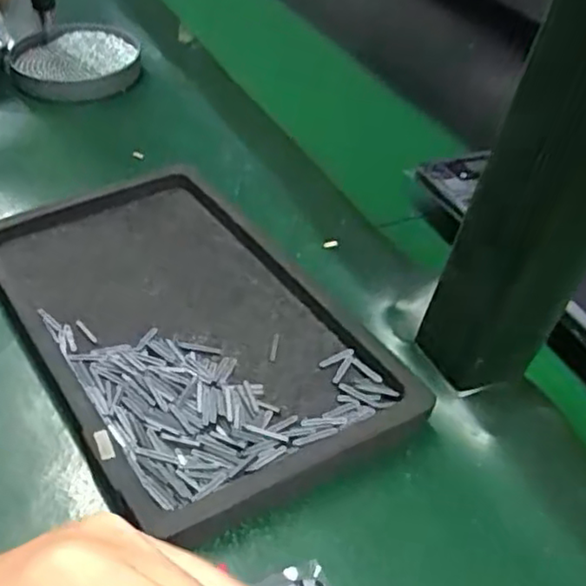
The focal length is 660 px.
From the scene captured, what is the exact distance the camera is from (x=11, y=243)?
15.42 inches

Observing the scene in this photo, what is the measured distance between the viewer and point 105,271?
1.263 feet

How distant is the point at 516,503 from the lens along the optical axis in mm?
309

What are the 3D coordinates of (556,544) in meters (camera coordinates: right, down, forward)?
(0.110, 0.108, 0.291)

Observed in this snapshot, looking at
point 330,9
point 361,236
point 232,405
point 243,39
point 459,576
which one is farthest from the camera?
point 330,9

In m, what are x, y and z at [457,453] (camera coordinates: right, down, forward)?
(0.078, 0.079, 0.330)

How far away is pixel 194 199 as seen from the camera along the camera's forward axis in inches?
17.54

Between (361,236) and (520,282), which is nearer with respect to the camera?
(520,282)

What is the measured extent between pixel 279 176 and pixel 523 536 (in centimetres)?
29.1

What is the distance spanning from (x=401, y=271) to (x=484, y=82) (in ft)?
1.954

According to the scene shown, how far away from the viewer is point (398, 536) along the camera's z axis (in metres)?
0.293

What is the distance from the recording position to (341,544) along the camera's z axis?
0.919 feet

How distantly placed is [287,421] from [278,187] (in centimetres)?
21.2

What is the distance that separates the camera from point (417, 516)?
30.1 centimetres

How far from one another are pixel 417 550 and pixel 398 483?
3.4cm

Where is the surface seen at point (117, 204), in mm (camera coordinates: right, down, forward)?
(-114, -56, 431)

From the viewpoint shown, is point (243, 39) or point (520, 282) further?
point (243, 39)

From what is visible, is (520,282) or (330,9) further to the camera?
(330,9)

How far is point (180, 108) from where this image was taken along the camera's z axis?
563mm

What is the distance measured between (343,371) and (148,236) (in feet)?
0.499

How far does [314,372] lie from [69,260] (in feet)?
0.533

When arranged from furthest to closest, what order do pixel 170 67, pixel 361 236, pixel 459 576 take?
pixel 170 67
pixel 361 236
pixel 459 576

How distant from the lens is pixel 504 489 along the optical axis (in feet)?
1.035
